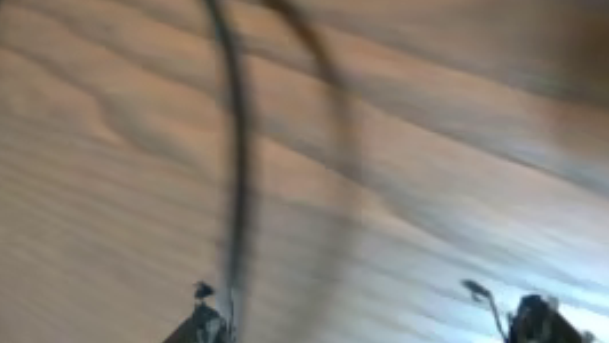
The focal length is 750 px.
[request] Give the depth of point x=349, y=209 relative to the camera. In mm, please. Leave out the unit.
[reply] 164
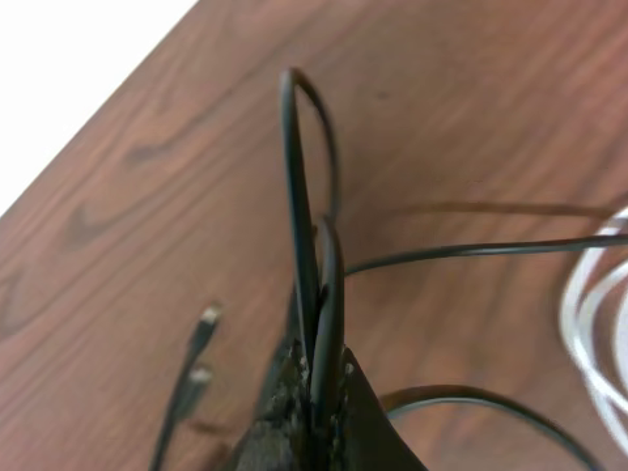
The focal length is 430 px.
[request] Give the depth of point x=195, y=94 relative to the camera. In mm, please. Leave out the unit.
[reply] 314
